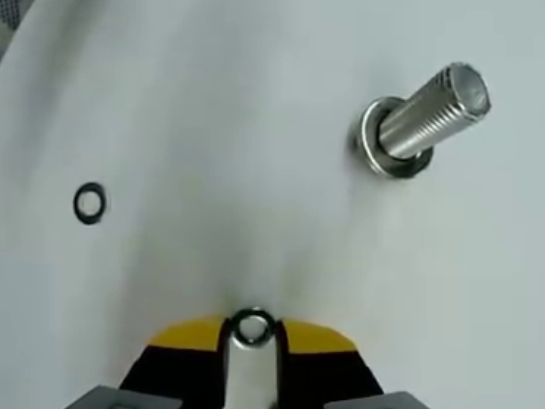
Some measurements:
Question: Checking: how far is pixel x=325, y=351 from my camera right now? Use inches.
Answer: That's 3.4 inches.

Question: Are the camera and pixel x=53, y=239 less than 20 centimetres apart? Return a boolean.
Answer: True

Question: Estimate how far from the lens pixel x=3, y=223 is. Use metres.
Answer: Looks like 0.119 metres.

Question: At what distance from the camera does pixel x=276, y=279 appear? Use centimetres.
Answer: Approximately 12.9 centimetres.

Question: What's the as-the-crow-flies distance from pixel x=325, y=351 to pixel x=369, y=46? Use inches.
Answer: Approximately 5.7 inches.

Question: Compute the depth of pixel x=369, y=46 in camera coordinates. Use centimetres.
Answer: It's about 14.5 centimetres away.

